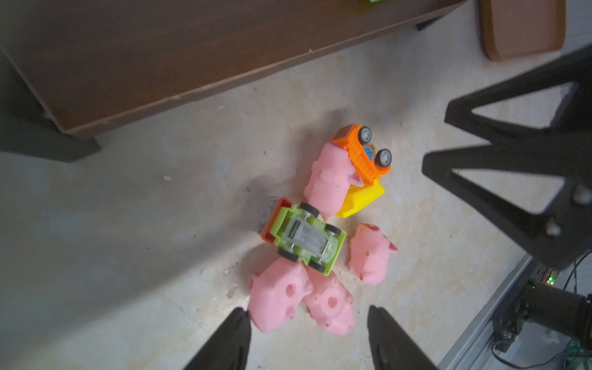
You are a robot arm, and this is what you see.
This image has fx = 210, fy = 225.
which way to nudge the arm for the pink pig at x=371, y=247, left or right
Answer:
right
how far ahead along the gripper direction is the pink pig at x=371, y=247
Answer:
around 5.9 cm
